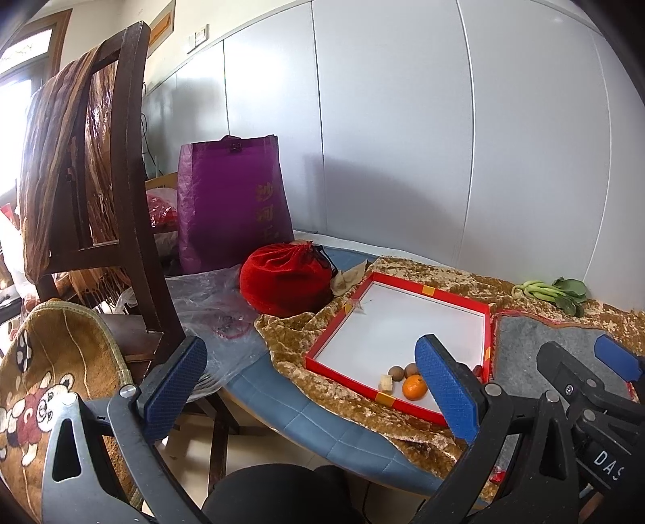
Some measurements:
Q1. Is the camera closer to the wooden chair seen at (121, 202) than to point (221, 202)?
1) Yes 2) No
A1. 1) Yes

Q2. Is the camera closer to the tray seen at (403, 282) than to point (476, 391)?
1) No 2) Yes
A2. 1) No

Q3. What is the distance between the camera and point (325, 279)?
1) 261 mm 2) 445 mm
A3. 2) 445 mm

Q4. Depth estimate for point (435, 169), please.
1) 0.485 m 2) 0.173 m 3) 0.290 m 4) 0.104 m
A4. 1) 0.485 m

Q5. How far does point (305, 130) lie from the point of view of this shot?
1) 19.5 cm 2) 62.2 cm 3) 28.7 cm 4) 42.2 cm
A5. 2) 62.2 cm

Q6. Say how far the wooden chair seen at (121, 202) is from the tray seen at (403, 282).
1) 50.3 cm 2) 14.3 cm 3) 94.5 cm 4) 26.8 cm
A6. 1) 50.3 cm

